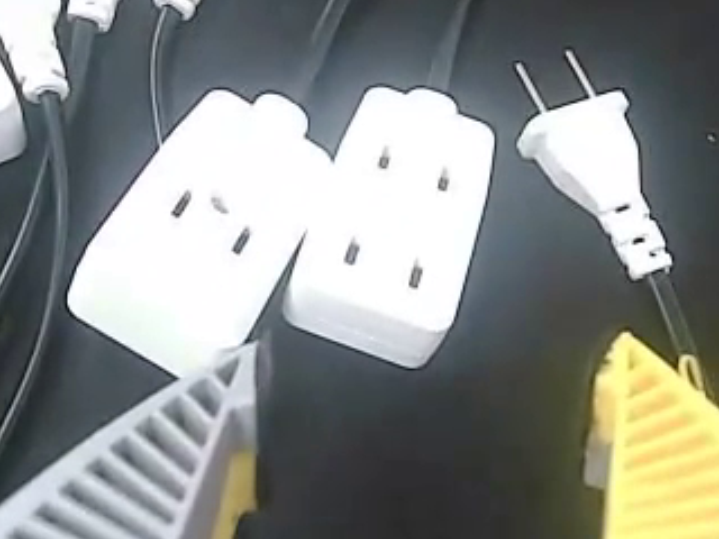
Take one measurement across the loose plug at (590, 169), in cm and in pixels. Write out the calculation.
Physical span ~ 2.0 cm
Edges: (549, 181), (640, 156)
Apparent span = sqrt((640 - 549)**2 + (181 - 156)**2) = 94 px
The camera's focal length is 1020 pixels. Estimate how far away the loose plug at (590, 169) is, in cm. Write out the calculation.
Distance from the camera = focal length * physical span / apparent span = 1020 * 2.0 / 94 = 21.7 cm
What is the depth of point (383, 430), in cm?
19.0
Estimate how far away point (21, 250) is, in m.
0.19
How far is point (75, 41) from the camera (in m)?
0.21
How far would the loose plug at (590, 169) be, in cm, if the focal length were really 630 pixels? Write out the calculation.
Distance from the camera = focal length * physical span / apparent span = 630 * 2.0 / 94 = 13.4 cm
